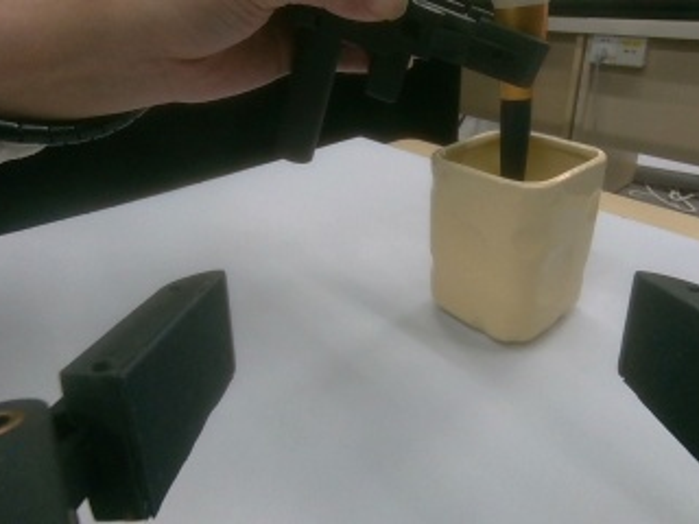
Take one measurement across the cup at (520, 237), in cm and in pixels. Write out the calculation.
Actual span ~ 9.5 cm
Endpoints: (431, 233), (590, 241)
Span in the image = sqrt((590 - 431)**2 + (241 - 233)**2) = 159 px
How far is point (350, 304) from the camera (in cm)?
34.2
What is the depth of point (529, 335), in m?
0.289
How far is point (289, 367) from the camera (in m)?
0.287
